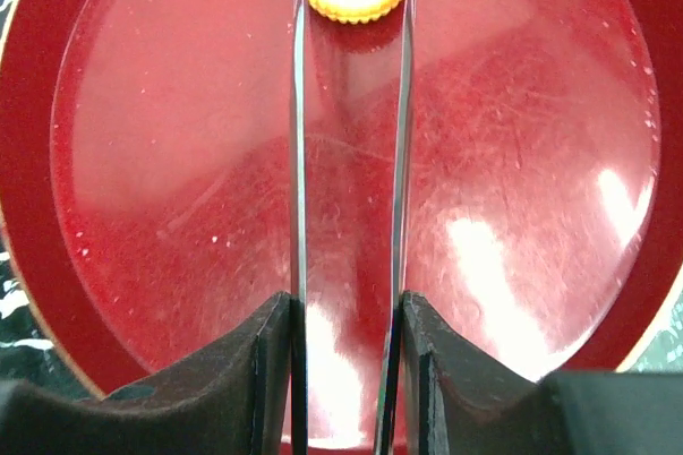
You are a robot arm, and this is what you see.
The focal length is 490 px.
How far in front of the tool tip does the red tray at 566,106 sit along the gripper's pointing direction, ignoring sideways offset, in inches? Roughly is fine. 4 in
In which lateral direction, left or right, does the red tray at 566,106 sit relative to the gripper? Right
